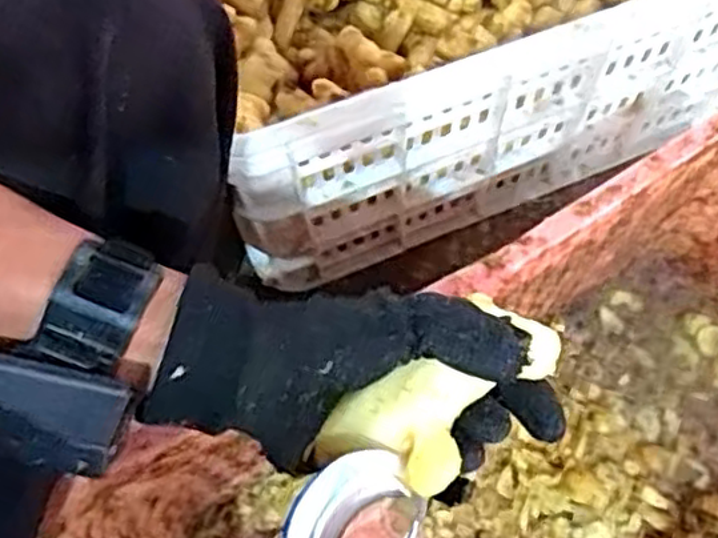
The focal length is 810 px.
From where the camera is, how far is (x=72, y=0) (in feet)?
1.20

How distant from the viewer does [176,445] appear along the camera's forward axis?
0.47 metres

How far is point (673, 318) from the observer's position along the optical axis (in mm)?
730

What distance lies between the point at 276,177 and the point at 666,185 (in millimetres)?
268

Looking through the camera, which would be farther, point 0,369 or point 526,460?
point 526,460

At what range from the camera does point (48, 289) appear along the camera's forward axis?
1.104ft

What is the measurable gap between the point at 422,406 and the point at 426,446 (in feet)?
0.05

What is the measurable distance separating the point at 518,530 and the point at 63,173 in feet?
1.47

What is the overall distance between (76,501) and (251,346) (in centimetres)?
18.0

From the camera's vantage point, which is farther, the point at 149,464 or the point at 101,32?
the point at 149,464

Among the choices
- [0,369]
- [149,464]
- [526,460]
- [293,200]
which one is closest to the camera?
[0,369]

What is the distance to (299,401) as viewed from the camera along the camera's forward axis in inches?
13.79

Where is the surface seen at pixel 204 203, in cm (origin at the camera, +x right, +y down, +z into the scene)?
(-7.9, -3.5, 42.2)

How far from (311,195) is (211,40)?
22.9 centimetres

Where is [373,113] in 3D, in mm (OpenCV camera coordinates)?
(10, -103, 529)

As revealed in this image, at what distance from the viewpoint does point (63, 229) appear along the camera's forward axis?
35.1 cm

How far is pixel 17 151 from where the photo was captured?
0.37 m

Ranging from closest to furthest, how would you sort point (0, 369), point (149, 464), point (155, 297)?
point (0, 369) < point (155, 297) < point (149, 464)

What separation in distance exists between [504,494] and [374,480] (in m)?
0.35

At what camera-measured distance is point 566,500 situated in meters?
0.66

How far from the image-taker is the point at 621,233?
56.8cm

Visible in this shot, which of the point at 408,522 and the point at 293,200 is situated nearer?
the point at 408,522

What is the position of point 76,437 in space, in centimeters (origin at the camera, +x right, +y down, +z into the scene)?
(-10.1, 6.0, 30.7)
